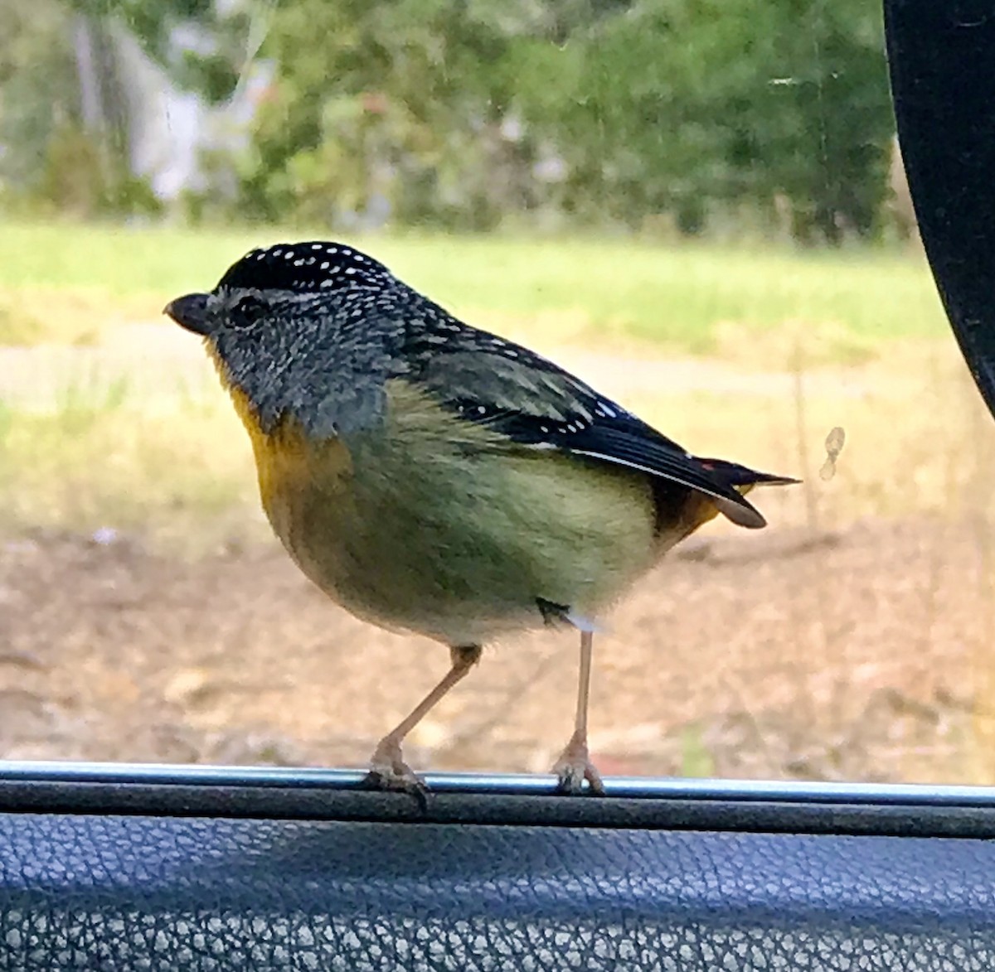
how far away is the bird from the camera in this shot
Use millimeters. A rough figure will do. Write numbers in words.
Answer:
two hundred eighty-six millimetres
